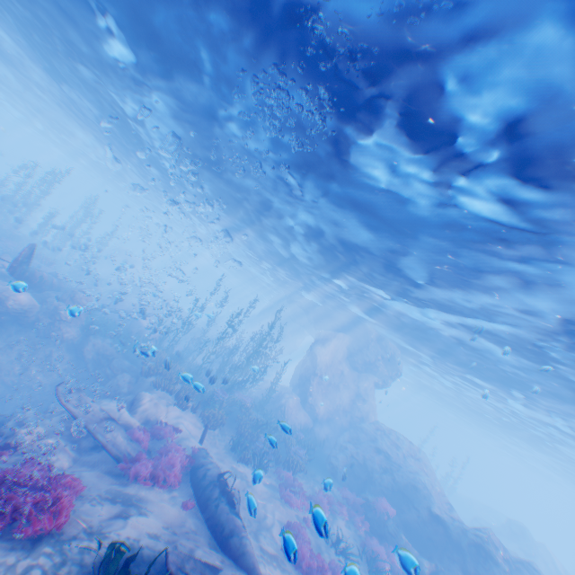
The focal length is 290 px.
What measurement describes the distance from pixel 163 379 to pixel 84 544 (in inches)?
463

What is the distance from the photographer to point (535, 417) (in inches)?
926

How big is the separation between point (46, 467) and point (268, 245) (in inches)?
810

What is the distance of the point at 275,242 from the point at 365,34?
17185 millimetres

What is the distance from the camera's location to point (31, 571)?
13.9 feet

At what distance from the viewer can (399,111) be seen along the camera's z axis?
7.28 metres

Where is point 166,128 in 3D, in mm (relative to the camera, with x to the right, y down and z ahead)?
(-6863, -9006, 16328)

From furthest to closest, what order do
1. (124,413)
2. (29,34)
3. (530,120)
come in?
(29,34) → (124,413) → (530,120)

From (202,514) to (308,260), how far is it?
16650mm

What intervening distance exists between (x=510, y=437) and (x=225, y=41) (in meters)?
51.1

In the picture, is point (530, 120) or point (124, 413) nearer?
point (530, 120)

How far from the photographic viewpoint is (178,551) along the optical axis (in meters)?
5.74

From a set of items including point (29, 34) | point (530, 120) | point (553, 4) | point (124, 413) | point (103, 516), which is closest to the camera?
point (553, 4)

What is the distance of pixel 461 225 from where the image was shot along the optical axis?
9461 mm

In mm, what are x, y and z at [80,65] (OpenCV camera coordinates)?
(-11261, -12091, 15633)

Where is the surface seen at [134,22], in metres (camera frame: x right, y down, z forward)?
(-5.39, -9.34, 10.11)

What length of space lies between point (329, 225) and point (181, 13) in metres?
9.77

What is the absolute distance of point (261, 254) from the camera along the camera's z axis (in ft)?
97.1

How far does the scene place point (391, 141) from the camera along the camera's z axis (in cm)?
820

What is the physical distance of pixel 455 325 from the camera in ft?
55.0

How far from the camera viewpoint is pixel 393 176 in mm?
9352

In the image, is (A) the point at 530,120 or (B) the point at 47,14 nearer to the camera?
(A) the point at 530,120
